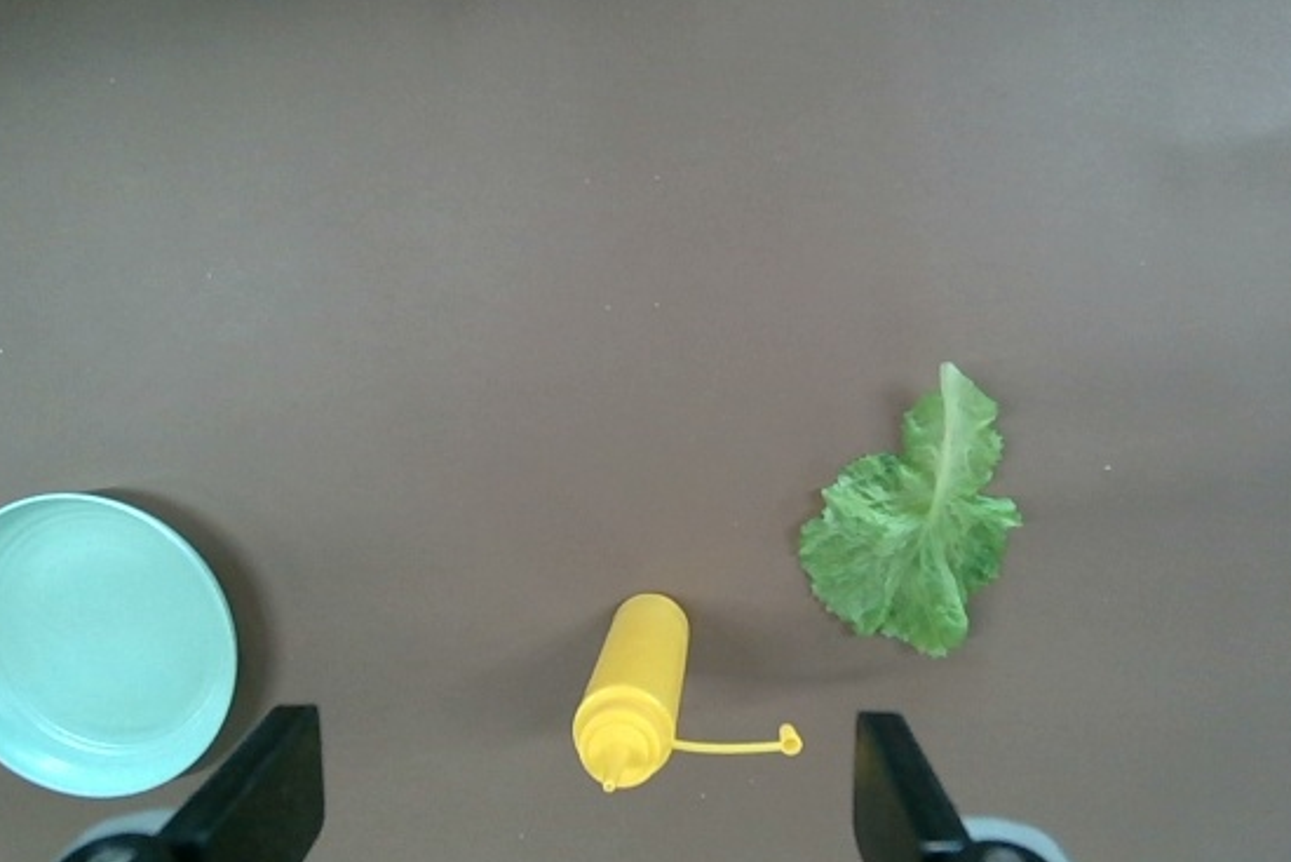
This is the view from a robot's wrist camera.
Give me the width of the green lettuce leaf, please. Reply in plain English.
That'd be about 136 mm.

Do you think the yellow squeeze bottle or the mint-green plate is closer to the camera? Reply in plain English.
Closer: the yellow squeeze bottle

The green lettuce leaf — depth? Reply in plain English.
Depth: 521 mm.

From the mint-green plate at (85, 644), how far is the yellow squeeze bottle at (632, 687)? Reply in plain English.
Straight line: 390 mm.

